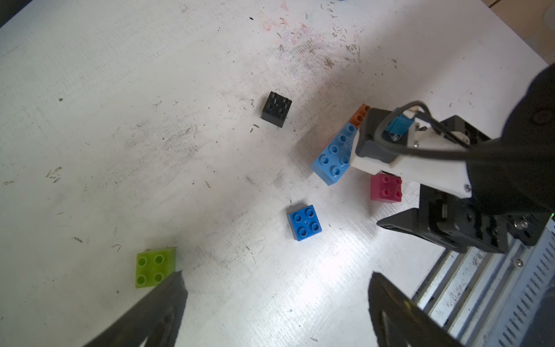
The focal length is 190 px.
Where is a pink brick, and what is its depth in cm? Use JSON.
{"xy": [386, 187], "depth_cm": 24.9}
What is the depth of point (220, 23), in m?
0.293
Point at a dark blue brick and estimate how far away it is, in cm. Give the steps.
Position in the image: (304, 222)
Opposite edges: (291, 228), (317, 218)
Size in pixels = sqrt((317 - 291)^2 + (228 - 218)^2) = 28 px
Actual size: about 3.3 cm
Depth = focal length * actual size / size in pixels = 190 * 3.3 / 28 = 22.4 cm
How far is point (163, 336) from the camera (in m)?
0.080
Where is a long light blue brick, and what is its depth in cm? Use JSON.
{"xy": [335, 156], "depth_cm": 20.8}
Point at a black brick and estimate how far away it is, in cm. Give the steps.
Position in the image: (276, 108)
Opposite edges: (270, 122), (282, 96)
Size in pixels = sqrt((282 - 270)^2 + (122 - 96)^2) = 29 px
Actual size: about 3.6 cm
Depth = focal length * actual size / size in pixels = 190 * 3.6 / 29 = 23.6 cm
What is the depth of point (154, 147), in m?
0.242
